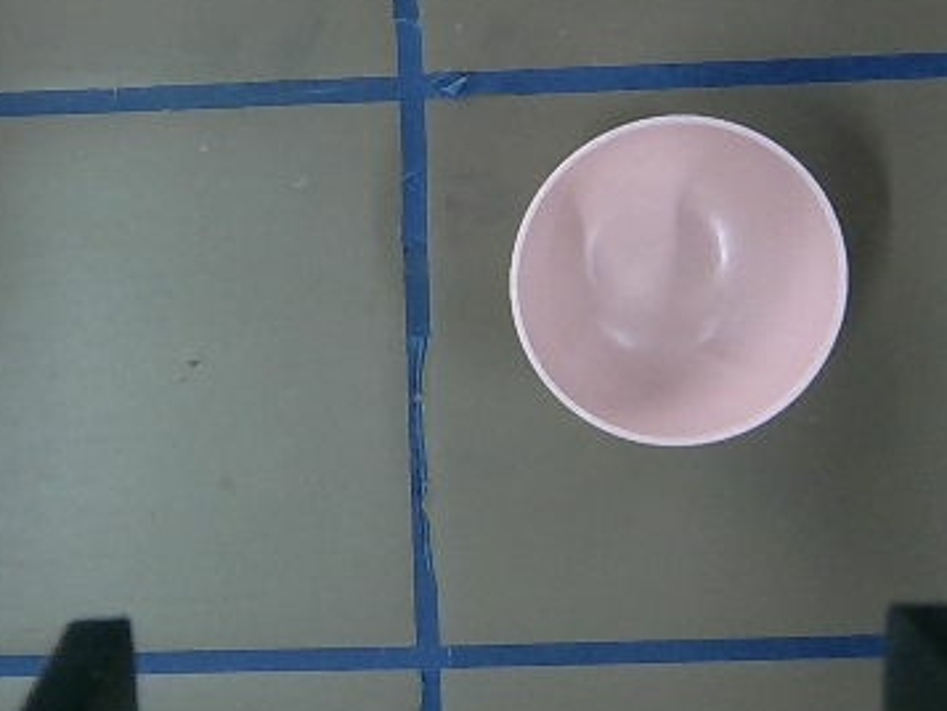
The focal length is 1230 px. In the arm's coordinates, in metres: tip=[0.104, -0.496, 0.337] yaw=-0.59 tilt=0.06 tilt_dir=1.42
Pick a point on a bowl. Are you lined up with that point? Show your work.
Bowl: pixel (680, 258)
Going straight down, the gripper lands at: (470, 299)
Gap right in the image ≈ 0.083 m
Gap up in the image ≈ 0.015 m
Image right, in the arm's axes = (cos(yaw), sin(yaw)) = (cos(-0.59), sin(-0.59)) = (0.831, -0.556)
Image up, in the arm's axes = (-sin(yaw), cos(yaw)) = (0.556, 0.831)
Move = gap right · image right + gap up · image up = 0.083 · (0.831, -0.556) + 0.015 · (0.556, 0.831) = (0.077, -0.034) m
New position = tip + move = (0.104, -0.496) + (0.077, -0.034) = (0.181, -0.530) m
Distance to move = √(0.077² + (-0.034)²) = 0.084 m
Lined up (within 0.02 m)? 0.084 ≥ 0.02, so no
